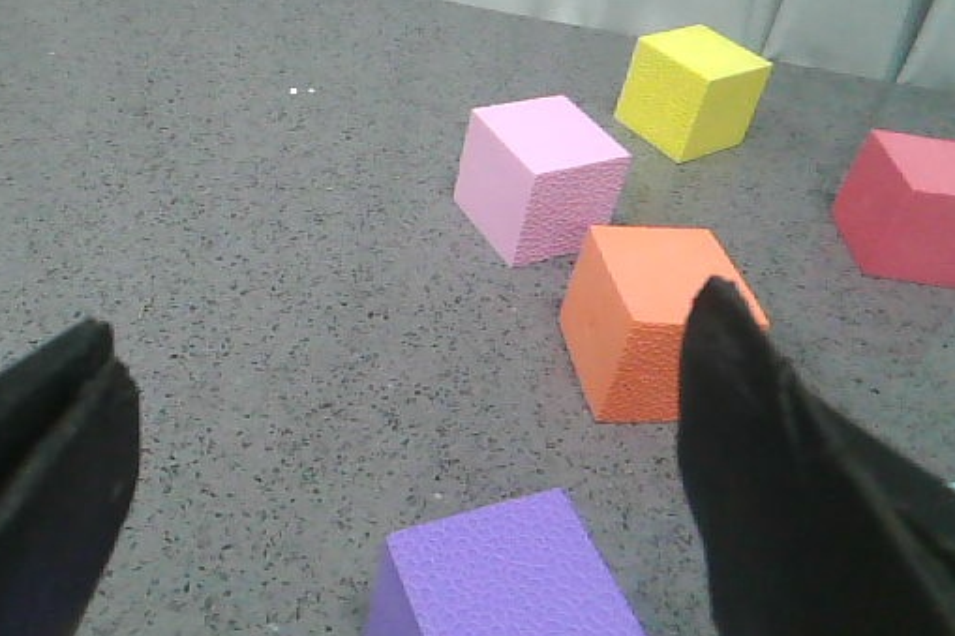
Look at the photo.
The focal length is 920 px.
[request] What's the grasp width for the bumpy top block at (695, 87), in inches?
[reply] Just about 3.3in.
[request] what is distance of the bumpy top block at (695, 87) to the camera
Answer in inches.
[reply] 21.6in.
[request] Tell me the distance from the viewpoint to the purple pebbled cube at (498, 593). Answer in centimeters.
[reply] I'd estimate 25.7cm.
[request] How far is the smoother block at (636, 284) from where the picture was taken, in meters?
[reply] The smoother block at (636, 284) sits about 0.374m away.
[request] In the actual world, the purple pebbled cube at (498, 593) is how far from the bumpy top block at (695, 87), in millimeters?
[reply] roughly 366mm
